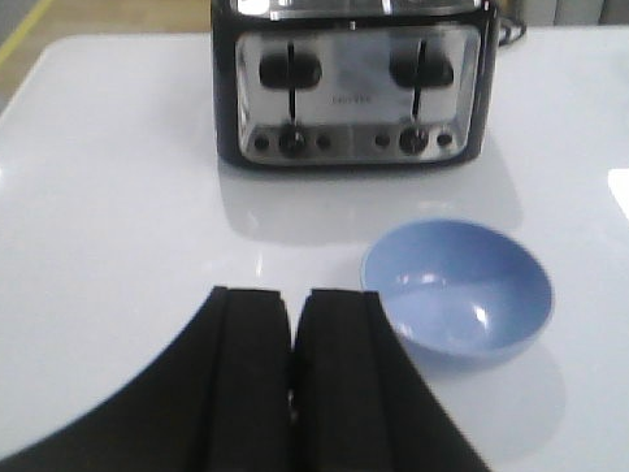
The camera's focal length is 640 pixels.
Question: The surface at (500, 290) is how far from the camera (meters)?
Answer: 0.505 meters

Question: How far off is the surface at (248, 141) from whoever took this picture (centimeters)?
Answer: 60.3 centimeters

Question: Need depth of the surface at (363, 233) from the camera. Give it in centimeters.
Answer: 58.2 centimeters

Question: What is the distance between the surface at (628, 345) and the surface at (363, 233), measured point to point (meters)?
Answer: 0.225 meters

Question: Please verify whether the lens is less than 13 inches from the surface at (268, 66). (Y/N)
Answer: N

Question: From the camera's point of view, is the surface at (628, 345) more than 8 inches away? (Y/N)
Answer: Y

